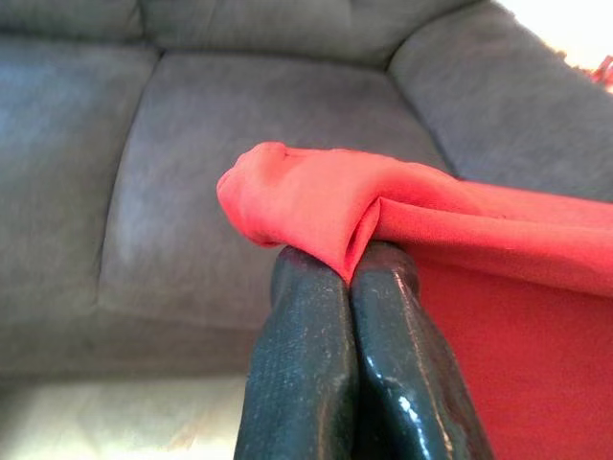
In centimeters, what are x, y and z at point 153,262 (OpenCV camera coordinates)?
(-17.4, 4.0, 43.6)

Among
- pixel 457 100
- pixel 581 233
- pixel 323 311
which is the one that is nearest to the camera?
pixel 323 311

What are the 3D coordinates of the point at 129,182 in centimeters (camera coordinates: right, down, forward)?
(-22.1, -5.4, 47.9)

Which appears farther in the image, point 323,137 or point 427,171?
point 323,137

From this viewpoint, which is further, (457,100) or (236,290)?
(457,100)

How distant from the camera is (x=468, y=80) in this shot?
63.1 cm

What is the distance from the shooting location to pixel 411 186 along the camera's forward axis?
0.286 ft

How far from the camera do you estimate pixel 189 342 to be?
475 mm

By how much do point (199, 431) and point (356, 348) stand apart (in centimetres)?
76.7

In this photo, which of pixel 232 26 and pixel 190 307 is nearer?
pixel 190 307

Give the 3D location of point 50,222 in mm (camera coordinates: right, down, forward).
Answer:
(-287, -4, 431)

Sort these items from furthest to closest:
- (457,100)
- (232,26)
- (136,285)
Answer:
(232,26) → (457,100) → (136,285)

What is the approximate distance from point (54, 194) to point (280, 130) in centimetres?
29.2

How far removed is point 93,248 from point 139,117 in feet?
0.734

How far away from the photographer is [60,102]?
0.541 meters

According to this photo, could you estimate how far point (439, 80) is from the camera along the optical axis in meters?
0.676

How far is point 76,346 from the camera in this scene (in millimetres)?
457

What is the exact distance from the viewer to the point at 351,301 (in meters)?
0.066

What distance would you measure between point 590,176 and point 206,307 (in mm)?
475

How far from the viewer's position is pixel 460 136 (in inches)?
23.31

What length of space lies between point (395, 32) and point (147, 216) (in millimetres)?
642

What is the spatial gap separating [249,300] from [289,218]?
0.393 metres

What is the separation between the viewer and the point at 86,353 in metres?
0.470
